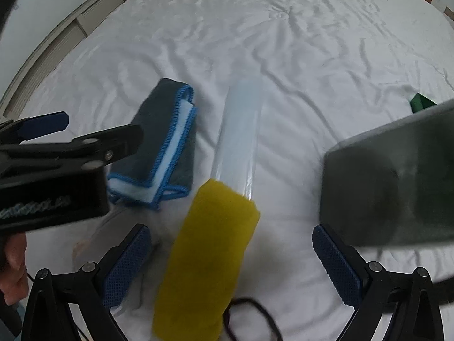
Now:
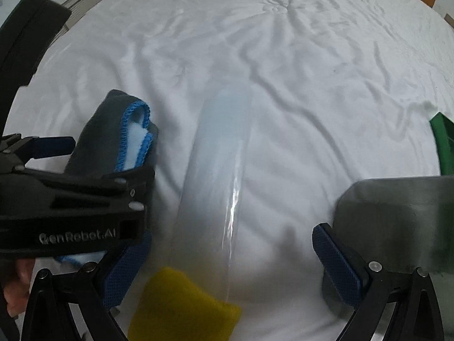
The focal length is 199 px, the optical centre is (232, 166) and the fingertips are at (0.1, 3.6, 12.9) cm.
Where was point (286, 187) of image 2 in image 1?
[287, 141]
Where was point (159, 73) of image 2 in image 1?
[193, 68]
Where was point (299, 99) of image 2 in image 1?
[295, 85]
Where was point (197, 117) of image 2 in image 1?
[224, 98]
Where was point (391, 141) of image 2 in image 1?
[368, 113]
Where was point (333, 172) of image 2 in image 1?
[320, 132]
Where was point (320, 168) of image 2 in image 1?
[311, 130]
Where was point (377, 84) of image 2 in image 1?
[358, 72]
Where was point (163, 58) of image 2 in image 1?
[194, 57]
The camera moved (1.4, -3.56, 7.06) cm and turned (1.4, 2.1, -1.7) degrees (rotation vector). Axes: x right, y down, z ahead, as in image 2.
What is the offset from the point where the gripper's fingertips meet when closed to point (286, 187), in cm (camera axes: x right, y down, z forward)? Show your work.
Match in image 1: (287, 141)
Lens distortion: small
With the camera's turn undone = (287, 141) rotated by (-1.4, -2.1, 1.7) degrees = (280, 148)
Parallax in y = 148 − 187 = -39 px
Pixels from centre = 148 − 166 = -18 px
Depth = (focal length × move down − pixels from centre × move ahead) ÷ parallax = (199 × (-3.56) − (-18) × 7.06) ÷ (-39) = (-708.44 − (-127.08)) ÷ (-39) = -581.36 ÷ (-39) = 14.9 cm
Right of the camera = (x − centre x) × depth ÷ focal length = (286 − 232) × 14.9 ÷ 199 = 4.0 cm
Down from the camera = (y − centre y) × depth ÷ focal length = (187 − 166) × 14.9 ÷ 199 = 1.6 cm
Offset = (right, down, depth) − fingertips = (4.0, 1.6, 14.9) − (0.1, 3.6, 12.9) = (3.9, -2.0, 2.0) cm
Is that point where the fingertips would close? no
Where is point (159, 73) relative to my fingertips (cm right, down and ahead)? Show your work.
Match in image 1: (193, 68)
Lens distortion: too large to triangulate
Depth by eye ≈ 16.8 cm
Right of the camera ≈ -7.1 cm
Down from the camera ≈ -9.0 cm
Offset = (right, down, depth) − fingertips = (-7.1, -9.0, 16.8) − (0.1, 3.6, 12.9) = (-7.2, -12.6, 3.9) cm
Is that point where the fingertips would close? no
